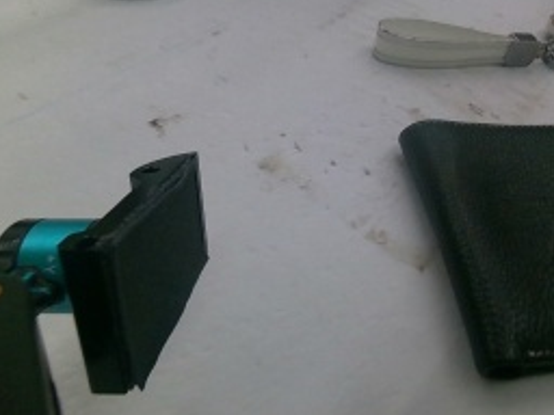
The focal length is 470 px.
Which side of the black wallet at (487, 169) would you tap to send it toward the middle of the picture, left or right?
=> right
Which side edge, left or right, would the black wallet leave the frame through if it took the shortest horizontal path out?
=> right
